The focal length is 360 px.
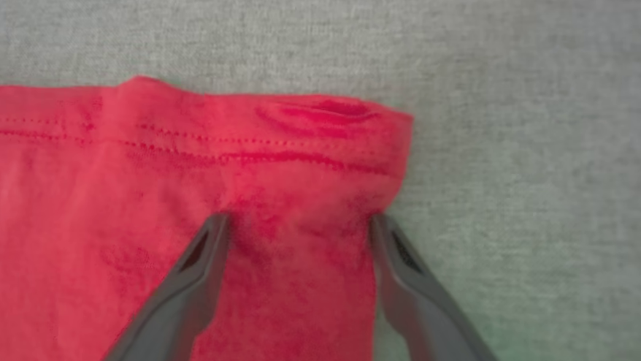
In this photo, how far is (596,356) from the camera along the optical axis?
0.320ft

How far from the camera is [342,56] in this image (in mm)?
124

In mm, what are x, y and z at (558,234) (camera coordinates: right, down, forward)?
(69, 16, 106)

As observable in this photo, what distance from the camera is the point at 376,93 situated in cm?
12.0

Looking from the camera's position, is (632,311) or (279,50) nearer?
(632,311)

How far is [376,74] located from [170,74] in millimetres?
77

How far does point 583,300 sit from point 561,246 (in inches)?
0.64

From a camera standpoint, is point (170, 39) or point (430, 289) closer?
point (430, 289)

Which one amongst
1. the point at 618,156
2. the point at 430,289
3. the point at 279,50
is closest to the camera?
the point at 430,289

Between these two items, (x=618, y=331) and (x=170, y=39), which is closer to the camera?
(x=618, y=331)

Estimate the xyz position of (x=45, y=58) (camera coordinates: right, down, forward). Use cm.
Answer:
(-11.6, -5.2, 14.4)

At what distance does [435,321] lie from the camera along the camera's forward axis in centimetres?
7.3

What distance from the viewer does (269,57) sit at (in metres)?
0.130

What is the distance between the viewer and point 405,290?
0.080 m

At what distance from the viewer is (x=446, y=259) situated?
105mm

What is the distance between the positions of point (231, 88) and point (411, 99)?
63 millimetres

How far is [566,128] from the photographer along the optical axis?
0.110 metres

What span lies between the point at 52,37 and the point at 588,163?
0.203m

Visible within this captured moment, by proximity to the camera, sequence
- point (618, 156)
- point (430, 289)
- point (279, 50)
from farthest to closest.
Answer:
point (279, 50) → point (618, 156) → point (430, 289)

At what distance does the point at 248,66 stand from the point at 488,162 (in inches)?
3.39

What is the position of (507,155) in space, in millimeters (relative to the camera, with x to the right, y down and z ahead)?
(55, -7, 109)

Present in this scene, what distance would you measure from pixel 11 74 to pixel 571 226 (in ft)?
0.714

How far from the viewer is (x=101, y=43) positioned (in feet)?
0.463
